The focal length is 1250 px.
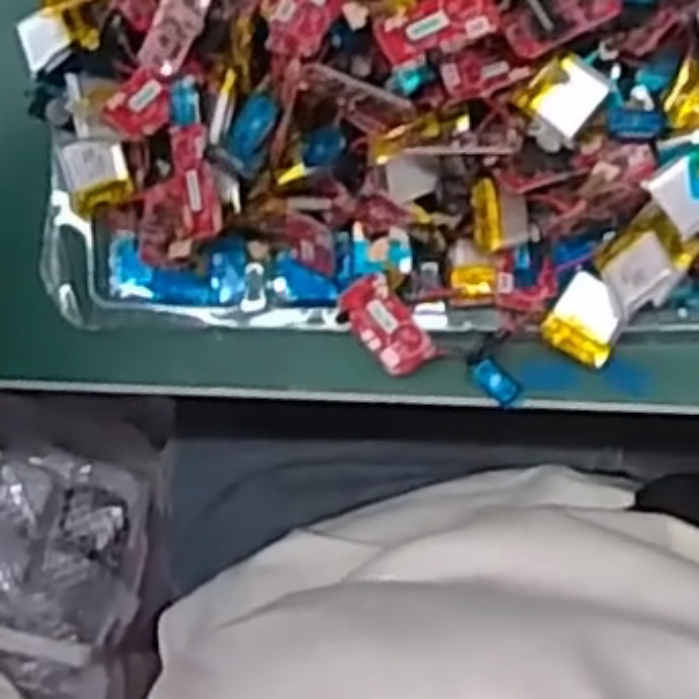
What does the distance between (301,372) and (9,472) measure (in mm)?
627

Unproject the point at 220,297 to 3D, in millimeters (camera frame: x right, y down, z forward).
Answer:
(-37, -15, 357)

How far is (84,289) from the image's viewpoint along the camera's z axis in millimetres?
353

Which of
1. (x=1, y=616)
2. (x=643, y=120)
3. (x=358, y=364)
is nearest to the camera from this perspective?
(x=643, y=120)

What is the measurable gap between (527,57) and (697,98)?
4.5 cm

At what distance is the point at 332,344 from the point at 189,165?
0.062 m

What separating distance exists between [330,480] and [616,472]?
4.84 inches

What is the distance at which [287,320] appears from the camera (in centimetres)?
34.7

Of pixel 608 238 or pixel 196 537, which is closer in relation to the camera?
pixel 608 238

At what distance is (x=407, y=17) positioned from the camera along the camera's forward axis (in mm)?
301

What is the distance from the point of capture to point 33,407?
925mm

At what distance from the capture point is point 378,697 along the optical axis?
0.282 metres

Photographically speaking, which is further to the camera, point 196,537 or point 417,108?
point 196,537

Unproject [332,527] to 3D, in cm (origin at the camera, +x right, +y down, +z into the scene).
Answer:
(-0.7, 7.1, 50.3)

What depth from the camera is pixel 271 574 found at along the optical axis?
0.483m

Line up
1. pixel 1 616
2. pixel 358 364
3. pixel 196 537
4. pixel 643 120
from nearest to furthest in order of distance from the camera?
pixel 643 120 < pixel 358 364 < pixel 196 537 < pixel 1 616

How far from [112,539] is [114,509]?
0.022 m

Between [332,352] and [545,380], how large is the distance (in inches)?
2.40

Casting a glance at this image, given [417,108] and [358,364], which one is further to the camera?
[358,364]

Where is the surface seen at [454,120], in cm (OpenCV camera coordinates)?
(2.7, -6.0, 32.4)

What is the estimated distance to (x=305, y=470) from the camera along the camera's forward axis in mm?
557

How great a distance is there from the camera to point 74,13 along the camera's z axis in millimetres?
343

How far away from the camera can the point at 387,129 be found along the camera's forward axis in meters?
0.309
